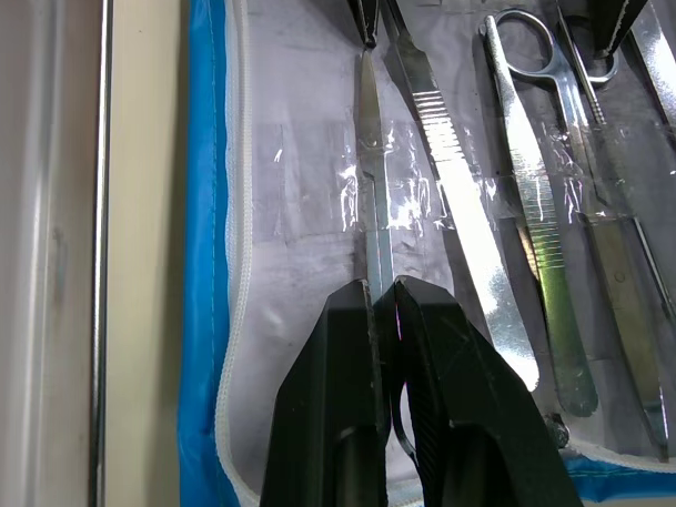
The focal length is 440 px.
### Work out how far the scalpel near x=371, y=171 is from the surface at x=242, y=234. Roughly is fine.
About 39 mm.

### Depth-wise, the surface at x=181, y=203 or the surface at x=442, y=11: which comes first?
The surface at x=181, y=203.

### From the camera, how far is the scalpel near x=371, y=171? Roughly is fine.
The scalpel near x=371, y=171 sits about 119 mm away.

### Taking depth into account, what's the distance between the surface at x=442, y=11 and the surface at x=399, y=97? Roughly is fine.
Roughly 37 mm.

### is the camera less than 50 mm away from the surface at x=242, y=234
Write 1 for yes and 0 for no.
0

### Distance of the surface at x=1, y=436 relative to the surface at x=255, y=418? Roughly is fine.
Close to 62 mm.

